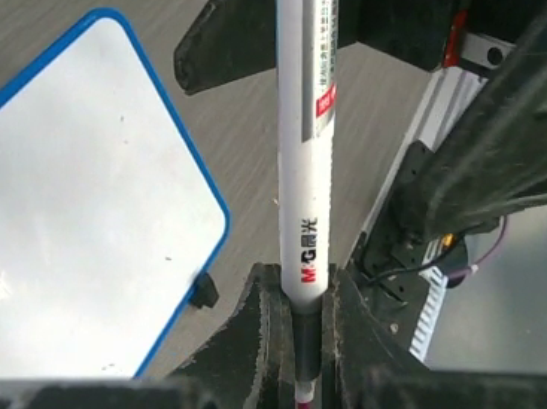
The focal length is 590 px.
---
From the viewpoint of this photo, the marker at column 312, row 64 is 9.7 cm away.
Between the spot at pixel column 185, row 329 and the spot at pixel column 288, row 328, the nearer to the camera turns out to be the spot at pixel column 288, row 328.
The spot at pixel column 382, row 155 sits 66.4 cm from the camera.
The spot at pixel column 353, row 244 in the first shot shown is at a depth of 60.0 cm.
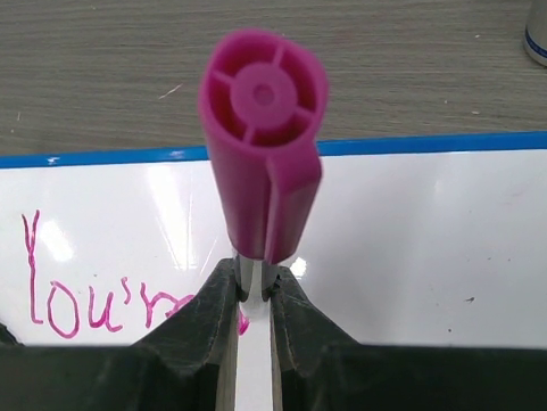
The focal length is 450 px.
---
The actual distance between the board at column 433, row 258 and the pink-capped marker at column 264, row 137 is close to 13.3 cm.
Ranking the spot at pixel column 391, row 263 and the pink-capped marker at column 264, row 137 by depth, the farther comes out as the spot at pixel column 391, row 263.
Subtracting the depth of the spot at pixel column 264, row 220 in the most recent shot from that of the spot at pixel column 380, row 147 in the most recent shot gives 9.4 cm.
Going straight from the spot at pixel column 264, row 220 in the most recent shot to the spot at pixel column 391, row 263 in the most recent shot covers 11.5 cm.
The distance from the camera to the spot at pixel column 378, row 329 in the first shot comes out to 9.6 cm.
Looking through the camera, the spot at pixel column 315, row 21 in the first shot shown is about 9.4 cm away.
